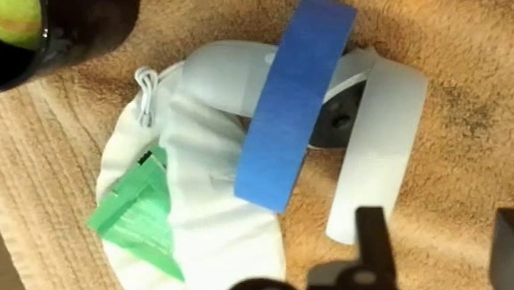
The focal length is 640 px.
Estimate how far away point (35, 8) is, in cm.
31.6
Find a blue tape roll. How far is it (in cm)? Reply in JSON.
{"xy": [312, 42], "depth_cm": 29.7}
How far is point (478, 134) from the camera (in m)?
0.366
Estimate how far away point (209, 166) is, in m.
0.362
